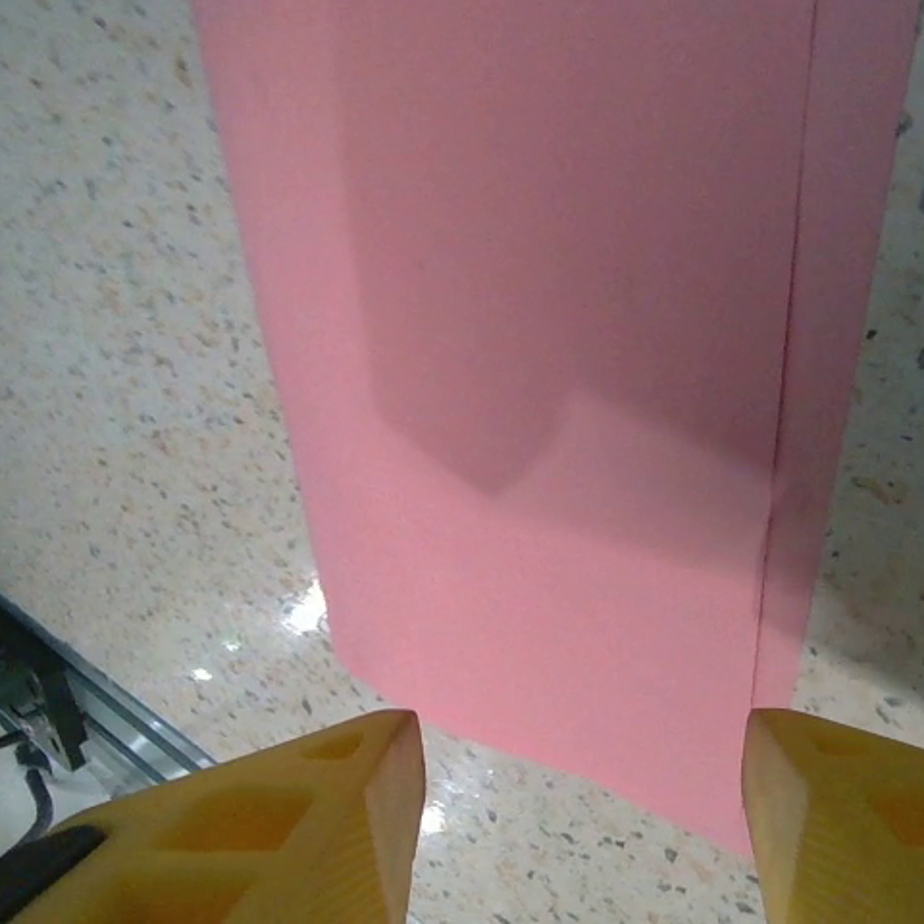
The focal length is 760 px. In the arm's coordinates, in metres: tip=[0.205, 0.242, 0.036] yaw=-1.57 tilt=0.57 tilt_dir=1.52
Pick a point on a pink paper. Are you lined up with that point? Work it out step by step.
Pink paper: pixel (522, 216)
Spot straight below the gripper: (683, 628)
Error right in the image ≈ -0.026 m
Error up in the image ≈ 0.059 m
Image right, in the arm's axes = (cos(yaw), sin(yaw)) = (cos(-1.57), sin(-1.57)) = (0.001, -1.000)
Image up, in the arm's axes = (-sin(yaw), cos(yaw)) = (1.000, 0.001)
Move = error right × image right + error up × image up = -0.026 × (0.001, -1.000) + 0.059 × (1.000, 0.001) = (0.059, 0.026) m
Target = tip + move = (0.205, 0.242) + (0.059, 0.026) = (0.264, 0.268) m
Distance to move = √(0.059² + 0.026²) = 0.064 m
Lined up (within 0.02 m)? 0.064 ≥ 0.02, so no
